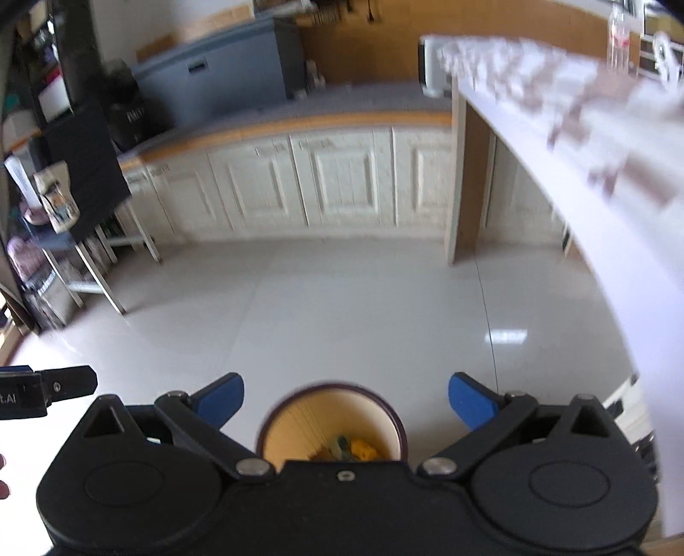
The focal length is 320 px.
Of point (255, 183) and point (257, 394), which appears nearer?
point (257, 394)

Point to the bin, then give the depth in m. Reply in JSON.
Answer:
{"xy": [331, 415], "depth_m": 0.603}

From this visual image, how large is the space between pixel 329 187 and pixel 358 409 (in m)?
0.809

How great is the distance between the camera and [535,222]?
1.040m

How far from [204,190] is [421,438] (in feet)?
3.885

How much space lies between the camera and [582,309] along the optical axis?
86.5 cm

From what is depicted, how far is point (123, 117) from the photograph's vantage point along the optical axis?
37.24 inches

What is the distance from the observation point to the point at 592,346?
0.765 meters

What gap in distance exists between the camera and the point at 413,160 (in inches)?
38.43

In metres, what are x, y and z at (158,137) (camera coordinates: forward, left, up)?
(1.098, 0.850, 0.714)

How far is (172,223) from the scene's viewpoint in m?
1.313

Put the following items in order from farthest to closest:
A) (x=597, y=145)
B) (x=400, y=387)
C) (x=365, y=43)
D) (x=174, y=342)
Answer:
(x=365, y=43) > (x=174, y=342) > (x=400, y=387) > (x=597, y=145)

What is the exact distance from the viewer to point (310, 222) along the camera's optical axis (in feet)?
4.028

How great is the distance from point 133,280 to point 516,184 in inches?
65.62

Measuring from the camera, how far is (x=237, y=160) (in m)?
1.050

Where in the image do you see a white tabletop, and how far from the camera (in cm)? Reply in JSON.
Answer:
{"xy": [599, 180], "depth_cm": 12.6}

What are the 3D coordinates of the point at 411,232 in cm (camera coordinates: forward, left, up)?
(118.8, -23.4, 25.3)

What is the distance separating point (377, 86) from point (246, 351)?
1.153m

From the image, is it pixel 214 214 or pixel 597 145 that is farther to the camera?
pixel 214 214
